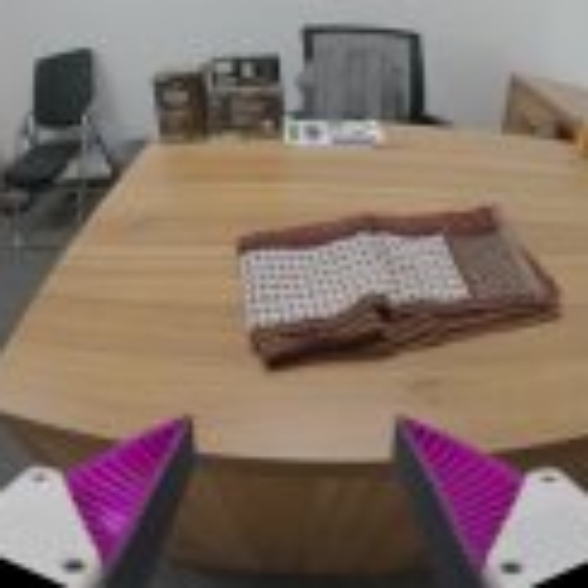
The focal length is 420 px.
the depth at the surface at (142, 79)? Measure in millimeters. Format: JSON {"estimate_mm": 1747}
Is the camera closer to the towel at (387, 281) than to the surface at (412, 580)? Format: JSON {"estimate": true}
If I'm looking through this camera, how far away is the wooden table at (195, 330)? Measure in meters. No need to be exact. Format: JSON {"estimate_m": 0.42}
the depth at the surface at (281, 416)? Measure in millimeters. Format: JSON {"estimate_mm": 350}
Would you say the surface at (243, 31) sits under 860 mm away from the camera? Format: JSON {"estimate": false}
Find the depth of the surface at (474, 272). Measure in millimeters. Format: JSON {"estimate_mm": 456}
